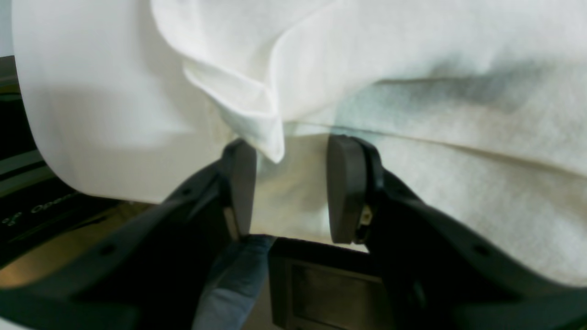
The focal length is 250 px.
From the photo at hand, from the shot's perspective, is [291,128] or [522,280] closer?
[522,280]

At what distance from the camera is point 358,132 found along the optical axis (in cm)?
11.5

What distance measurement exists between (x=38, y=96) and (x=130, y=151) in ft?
0.320

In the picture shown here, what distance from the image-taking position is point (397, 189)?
3.30 inches

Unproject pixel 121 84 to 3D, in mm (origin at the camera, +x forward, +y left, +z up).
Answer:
(157, 112, 53)

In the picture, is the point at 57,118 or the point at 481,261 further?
the point at 57,118

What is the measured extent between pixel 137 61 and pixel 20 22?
0.365 ft

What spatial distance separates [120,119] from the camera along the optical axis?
0.167 meters

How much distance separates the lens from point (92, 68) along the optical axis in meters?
0.161

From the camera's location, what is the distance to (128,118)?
0.165m

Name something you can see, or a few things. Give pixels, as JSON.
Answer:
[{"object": "t-shirt", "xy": [268, 129]}]

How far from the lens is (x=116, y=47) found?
149mm

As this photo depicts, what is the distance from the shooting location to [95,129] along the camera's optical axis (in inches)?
7.07

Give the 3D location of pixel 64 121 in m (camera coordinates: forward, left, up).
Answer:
(0.189, 0.180, 0.036)

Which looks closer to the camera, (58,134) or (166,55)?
(166,55)

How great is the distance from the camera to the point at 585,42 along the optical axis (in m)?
0.090

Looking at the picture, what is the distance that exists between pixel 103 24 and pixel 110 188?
0.385 ft

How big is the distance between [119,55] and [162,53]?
1.34 inches
